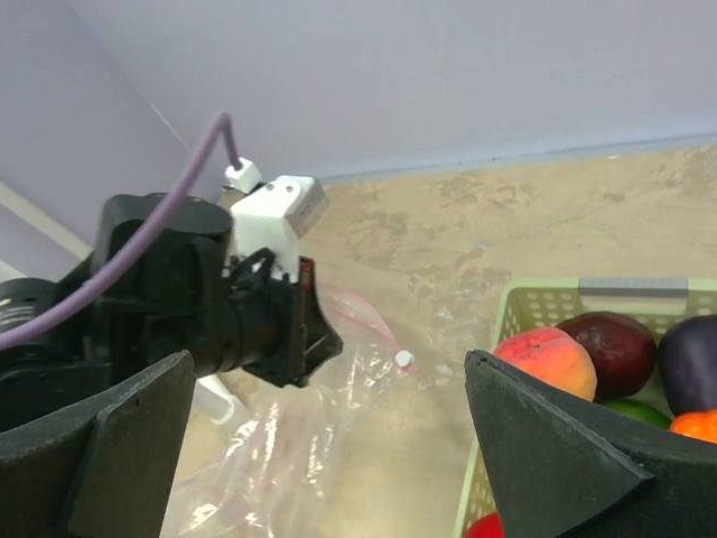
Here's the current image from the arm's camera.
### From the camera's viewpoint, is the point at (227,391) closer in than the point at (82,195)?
Yes

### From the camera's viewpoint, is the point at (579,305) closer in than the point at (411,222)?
Yes

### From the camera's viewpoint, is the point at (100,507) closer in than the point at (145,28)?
Yes

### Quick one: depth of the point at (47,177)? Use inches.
28 inches

